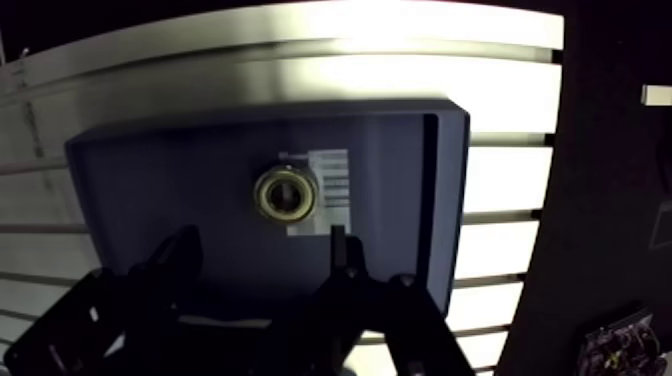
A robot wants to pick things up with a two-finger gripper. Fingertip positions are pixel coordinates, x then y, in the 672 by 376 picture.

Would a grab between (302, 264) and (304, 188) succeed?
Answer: No

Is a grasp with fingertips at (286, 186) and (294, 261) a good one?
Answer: No

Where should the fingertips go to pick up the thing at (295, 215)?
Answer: [[238, 177], [340, 205]]

